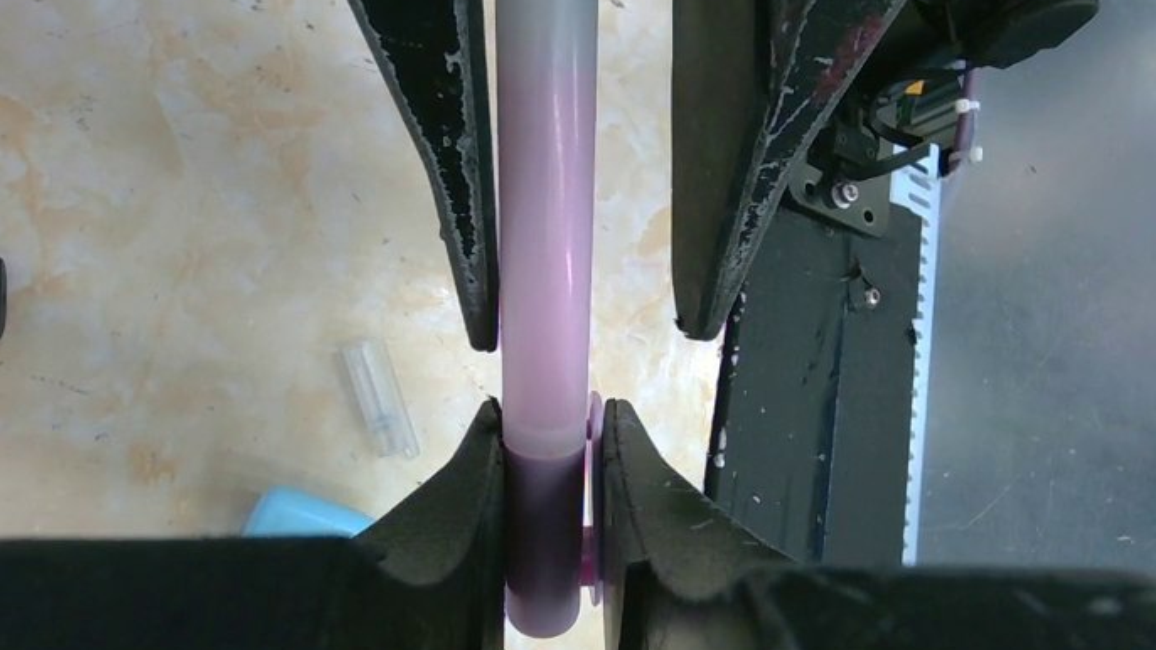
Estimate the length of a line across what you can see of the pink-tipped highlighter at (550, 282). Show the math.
Real size ≈ 1.3 cm
Edge pixels: (501, 282), (588, 282)
Size in the image = 588 − 501 = 87 px
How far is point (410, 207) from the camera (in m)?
0.271
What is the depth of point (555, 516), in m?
0.121
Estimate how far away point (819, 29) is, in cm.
9.0
